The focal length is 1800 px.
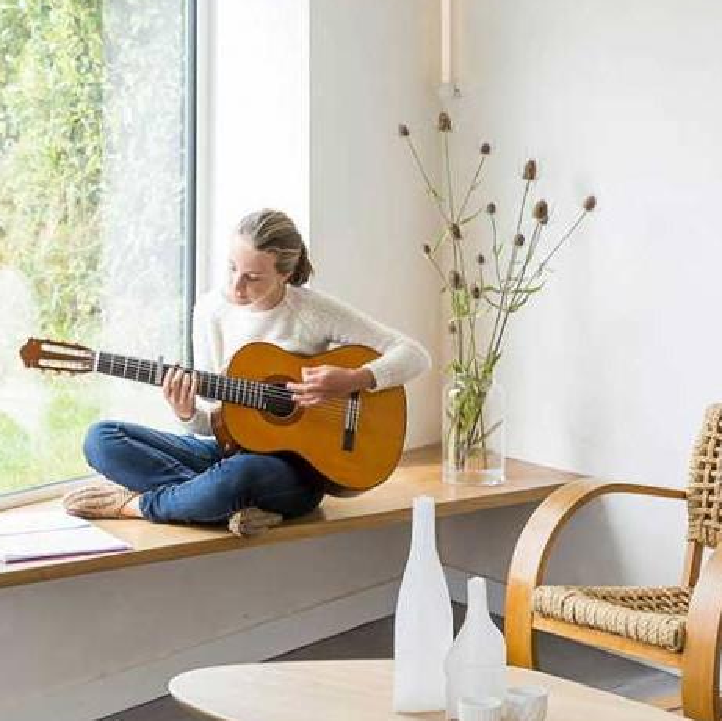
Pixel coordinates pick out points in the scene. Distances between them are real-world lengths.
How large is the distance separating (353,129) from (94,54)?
2.35 feet

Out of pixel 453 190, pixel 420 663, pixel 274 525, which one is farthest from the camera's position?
pixel 453 190

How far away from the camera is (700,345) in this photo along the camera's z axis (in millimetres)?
4277

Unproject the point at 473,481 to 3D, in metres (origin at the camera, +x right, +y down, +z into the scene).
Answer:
(0.28, 0.31, 4.55)

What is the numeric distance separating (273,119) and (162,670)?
1426 mm

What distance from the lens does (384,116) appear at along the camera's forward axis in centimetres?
476

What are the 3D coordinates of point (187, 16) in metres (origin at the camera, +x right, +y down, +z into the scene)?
(-0.45, -0.89, 4.63)

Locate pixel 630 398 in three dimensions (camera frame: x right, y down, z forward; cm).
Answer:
(67, 9, 447)

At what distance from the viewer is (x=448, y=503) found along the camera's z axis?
14.3 feet

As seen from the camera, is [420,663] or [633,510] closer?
[420,663]

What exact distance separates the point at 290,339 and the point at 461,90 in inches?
42.3

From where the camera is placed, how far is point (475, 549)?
4969mm

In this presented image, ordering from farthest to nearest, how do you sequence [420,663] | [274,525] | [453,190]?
1. [453,190]
2. [274,525]
3. [420,663]

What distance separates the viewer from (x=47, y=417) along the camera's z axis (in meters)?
4.34

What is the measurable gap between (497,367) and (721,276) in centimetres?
80

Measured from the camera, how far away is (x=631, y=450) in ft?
14.7

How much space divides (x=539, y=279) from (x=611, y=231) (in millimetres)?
278

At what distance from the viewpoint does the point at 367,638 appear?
4.71 metres

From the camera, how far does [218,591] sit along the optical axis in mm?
4400

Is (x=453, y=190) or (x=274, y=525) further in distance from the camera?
(x=453, y=190)

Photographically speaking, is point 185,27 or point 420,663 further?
point 185,27

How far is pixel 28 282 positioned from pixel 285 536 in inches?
34.8

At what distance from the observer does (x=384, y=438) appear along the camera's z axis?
4192mm
